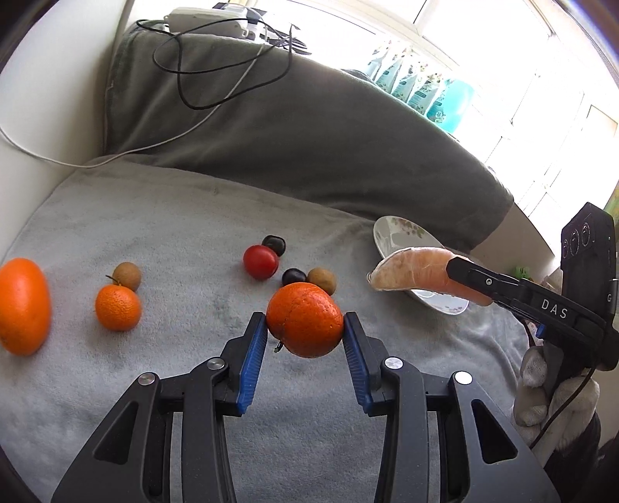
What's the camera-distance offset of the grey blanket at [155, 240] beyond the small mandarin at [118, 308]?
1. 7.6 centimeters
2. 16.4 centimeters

1

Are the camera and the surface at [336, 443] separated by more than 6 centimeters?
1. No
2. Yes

2

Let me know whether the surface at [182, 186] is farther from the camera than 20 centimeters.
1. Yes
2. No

1

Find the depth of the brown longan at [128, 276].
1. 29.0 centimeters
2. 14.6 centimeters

2

